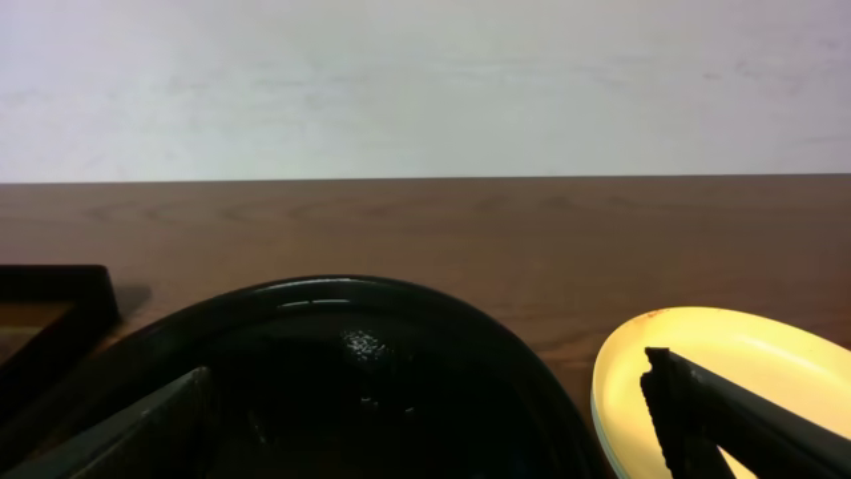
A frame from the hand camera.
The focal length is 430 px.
- the yellow plate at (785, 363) left-right relation to gripper: Right
- fingertip plane to the yellow plate: 6.4 inches
